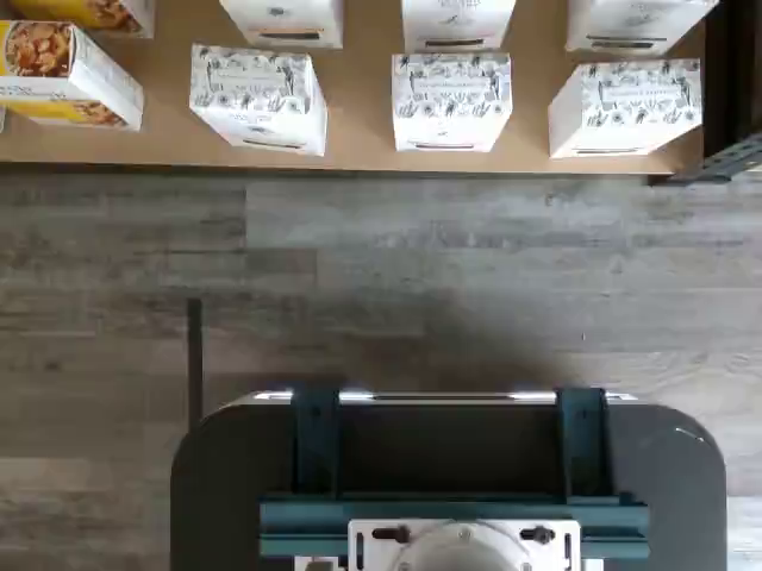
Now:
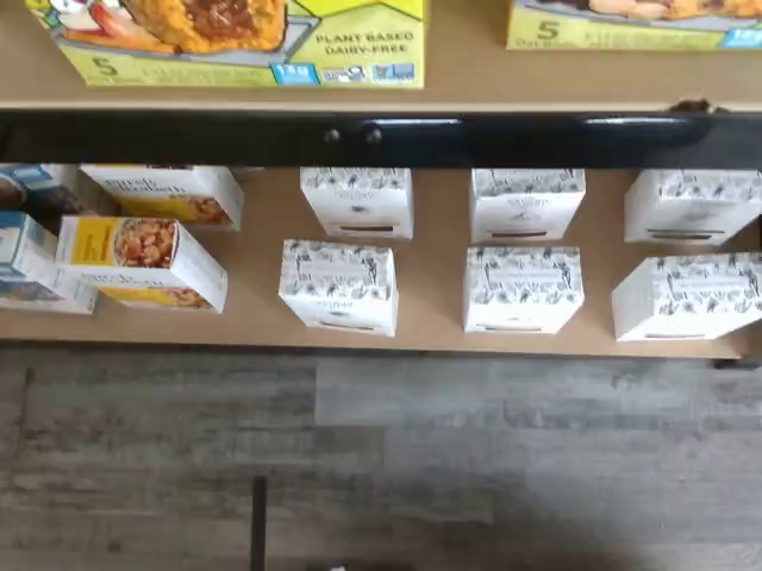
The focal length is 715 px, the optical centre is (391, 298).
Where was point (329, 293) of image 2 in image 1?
[243, 105]
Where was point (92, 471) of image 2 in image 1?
[22, 295]
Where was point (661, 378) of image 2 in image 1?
[594, 196]
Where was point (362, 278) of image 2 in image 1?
[278, 89]
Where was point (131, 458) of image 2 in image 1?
[61, 282]
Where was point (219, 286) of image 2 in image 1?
[133, 100]
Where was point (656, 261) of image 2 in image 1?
[589, 68]
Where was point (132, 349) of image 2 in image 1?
[51, 170]
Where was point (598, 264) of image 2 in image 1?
[536, 77]
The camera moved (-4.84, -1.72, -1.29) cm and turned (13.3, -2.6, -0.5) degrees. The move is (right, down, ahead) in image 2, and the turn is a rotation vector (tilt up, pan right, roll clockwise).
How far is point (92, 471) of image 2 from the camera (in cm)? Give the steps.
Same point in image 1: (22, 295)
Lens distortion: small
Without the rotation = (22, 295) rotated by (-13.3, 2.6, 0.5) degrees = (53, 459)
Parallax in x = 53 - 92 = -39 px
Pixels from centre = 53 - 391 = -338 px
Depth = (focal length · move right - pixels from centre · move ahead) / parallax = (715 · (-4.84) - (-338) · (-1.29)) / (-39) = (-3460.6 - 436.02) / (-39) = -3896.62 / (-39) = 99.9 cm
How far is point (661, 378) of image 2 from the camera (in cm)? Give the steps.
Same point in image 1: (594, 196)
Lens distortion: small
Without the rotation = (594, 196) rotated by (-13.3, 2.6, 0.5) degrees = (629, 365)
Parallax in x = 629 - 661 = -32 px
Pixels from centre = 629 - 391 = 238 px
Depth = (focal length · move right - pixels from centre · move ahead) / parallax = (715 · (-4.84) - 238 · (-1.29)) / (-32) = (-3460.6 - (-307.02)) / (-32) = -3153.58 / (-32) = 98.5 cm
